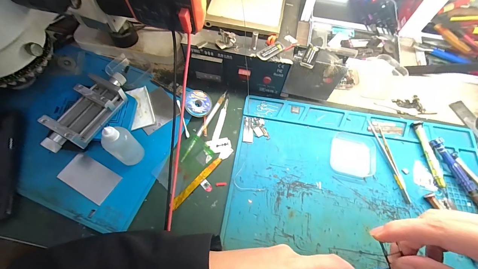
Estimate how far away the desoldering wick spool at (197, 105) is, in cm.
36.5
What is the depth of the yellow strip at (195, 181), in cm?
32.2
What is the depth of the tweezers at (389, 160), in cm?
34.0
